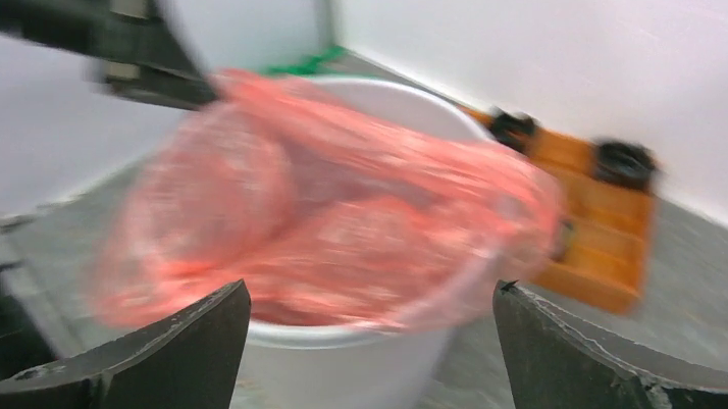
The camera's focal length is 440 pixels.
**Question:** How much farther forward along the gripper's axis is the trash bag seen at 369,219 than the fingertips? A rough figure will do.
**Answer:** 7 centimeters

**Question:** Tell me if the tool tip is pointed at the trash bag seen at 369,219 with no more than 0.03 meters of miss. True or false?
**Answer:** false

